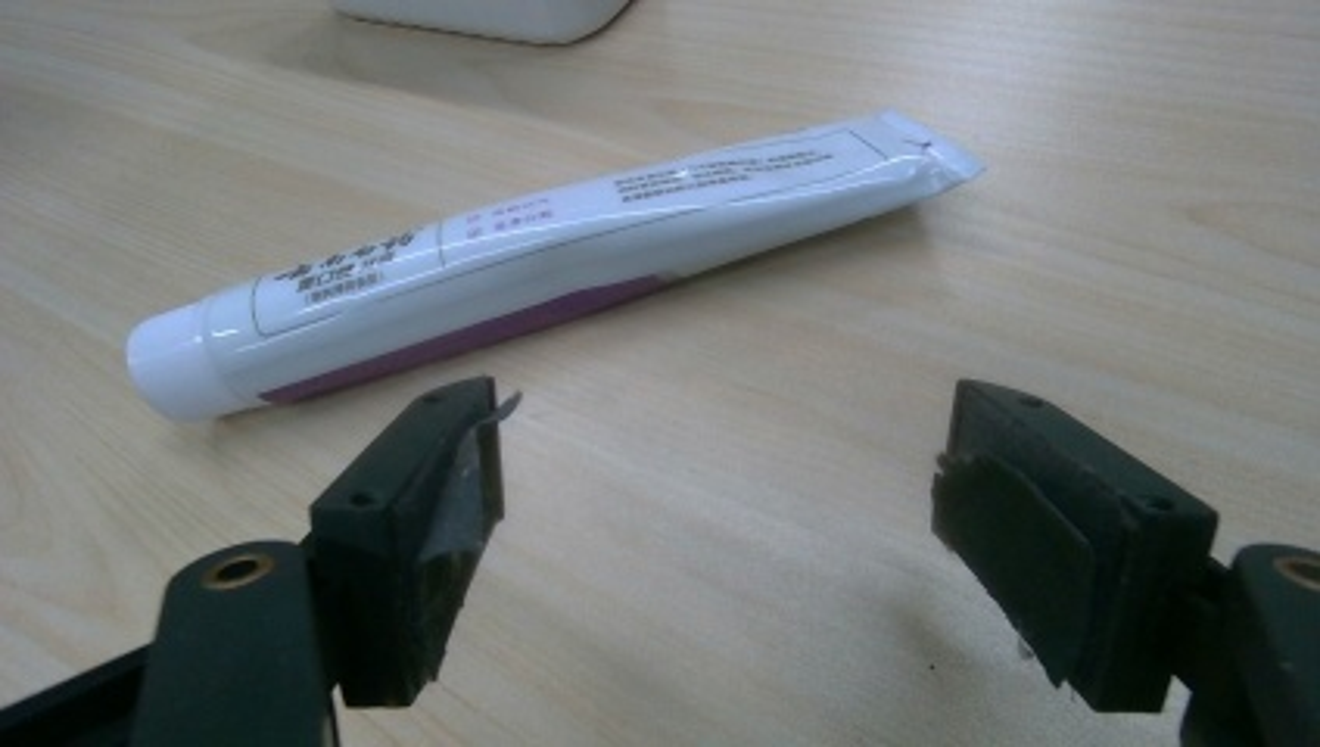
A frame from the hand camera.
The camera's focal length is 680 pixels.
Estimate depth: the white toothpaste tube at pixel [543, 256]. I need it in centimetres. Its depth is about 15 cm.
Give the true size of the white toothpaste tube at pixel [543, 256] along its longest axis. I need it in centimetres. It measures roughly 20 cm.
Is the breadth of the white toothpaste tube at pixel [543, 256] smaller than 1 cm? No.
